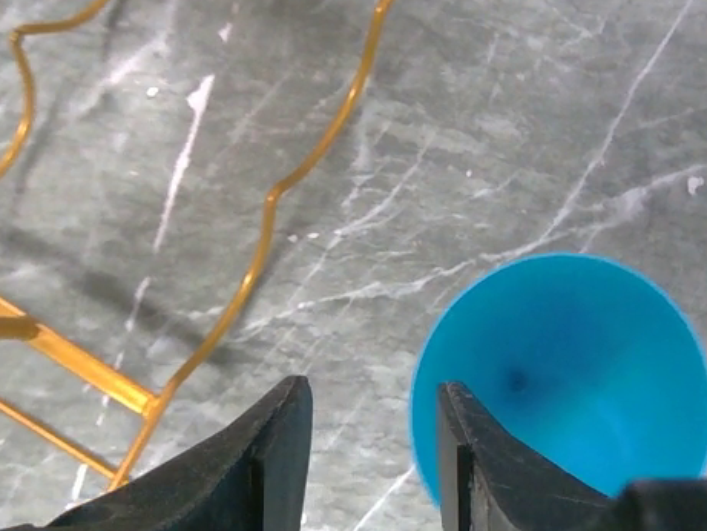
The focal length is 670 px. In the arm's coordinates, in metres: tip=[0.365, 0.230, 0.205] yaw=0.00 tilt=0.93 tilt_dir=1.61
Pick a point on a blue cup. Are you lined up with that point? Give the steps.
Blue cup: pixel (565, 338)
Where the gripper would land if lowered vertically: (408, 371)
Offset right in the image ≈ 0.062 m
Offset up in the image ≈ 0.015 m
Image right, in the arm's axes = (cos(yaw), sin(yaw)) = (cos(0.00), sin(0.00)) = (1.000, 0.000)
Image up, in the arm's axes = (-sin(yaw), cos(yaw)) = (0.000, 1.000)
Move = offset right × image right + offset up × image up = 0.062 × (1.000, 0.000) + 0.015 × (0.000, 1.000) = (0.062, 0.015) m
Goal = tip + move = (0.365, 0.230) + (0.062, 0.015) = (0.427, 0.245) m
Length of the move = √(0.062² + 0.015²) = 0.064 m
Lined up (within 0.02 m)? 0.064 ≥ 0.02, so no
